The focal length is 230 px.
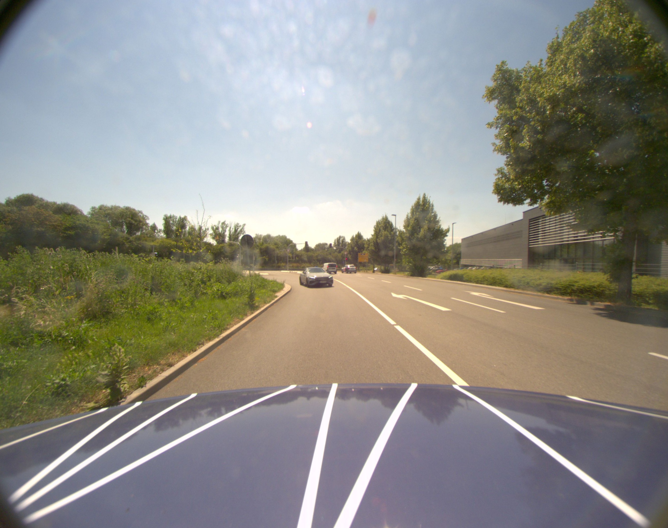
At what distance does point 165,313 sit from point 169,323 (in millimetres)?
758

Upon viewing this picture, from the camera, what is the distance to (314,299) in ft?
37.4

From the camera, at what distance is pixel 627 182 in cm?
699

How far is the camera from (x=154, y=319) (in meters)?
5.54

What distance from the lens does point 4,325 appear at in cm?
360

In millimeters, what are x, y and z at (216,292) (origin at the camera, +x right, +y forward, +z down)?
(-4796, 9473, 1039)

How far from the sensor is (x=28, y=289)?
20.5 ft

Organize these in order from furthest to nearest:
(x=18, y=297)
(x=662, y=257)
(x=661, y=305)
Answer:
(x=662, y=257)
(x=661, y=305)
(x=18, y=297)

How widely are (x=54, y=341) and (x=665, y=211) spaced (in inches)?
620

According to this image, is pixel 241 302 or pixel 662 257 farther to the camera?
pixel 662 257

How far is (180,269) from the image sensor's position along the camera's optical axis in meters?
9.64

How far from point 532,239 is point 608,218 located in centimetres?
4055

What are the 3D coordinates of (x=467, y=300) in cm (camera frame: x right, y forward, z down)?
(556, 986, 142)

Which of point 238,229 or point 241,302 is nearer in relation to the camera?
point 241,302

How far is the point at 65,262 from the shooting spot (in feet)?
23.2

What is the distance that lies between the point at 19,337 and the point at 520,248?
213ft

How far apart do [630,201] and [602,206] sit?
74 cm

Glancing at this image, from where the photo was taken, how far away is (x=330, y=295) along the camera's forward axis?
1237cm

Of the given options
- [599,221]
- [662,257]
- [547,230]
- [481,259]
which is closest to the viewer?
[599,221]

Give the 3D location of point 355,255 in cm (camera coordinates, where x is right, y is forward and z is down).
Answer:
(554, 6563, -302)

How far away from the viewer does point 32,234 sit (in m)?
37.5

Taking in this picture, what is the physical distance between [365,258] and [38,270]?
44487mm

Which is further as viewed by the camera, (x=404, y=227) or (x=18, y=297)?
(x=404, y=227)
